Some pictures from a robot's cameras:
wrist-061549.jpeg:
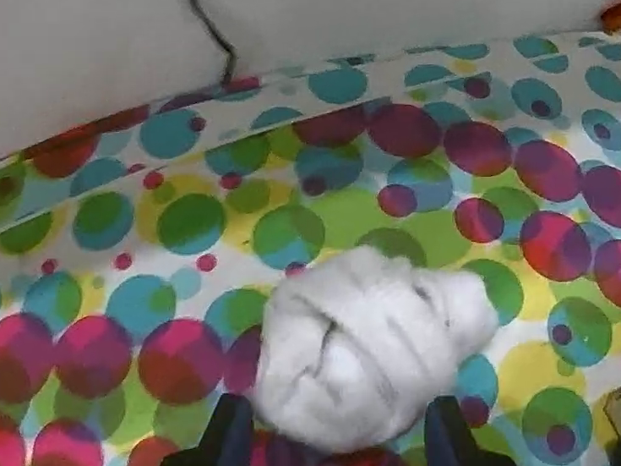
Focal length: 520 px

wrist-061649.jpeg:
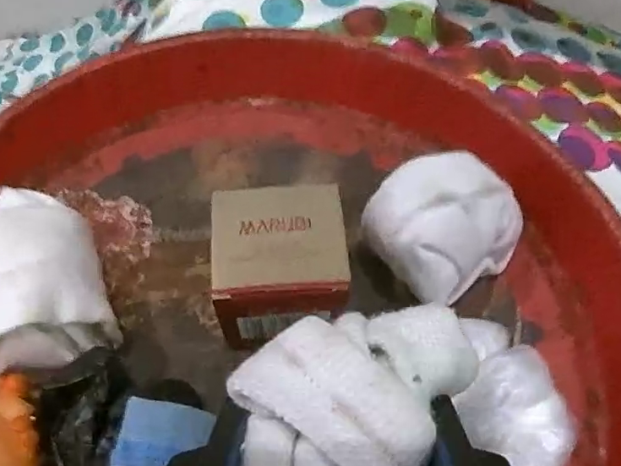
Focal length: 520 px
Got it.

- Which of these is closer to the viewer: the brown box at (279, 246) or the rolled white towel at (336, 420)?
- The rolled white towel
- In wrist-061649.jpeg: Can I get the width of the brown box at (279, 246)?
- 1.7 inches
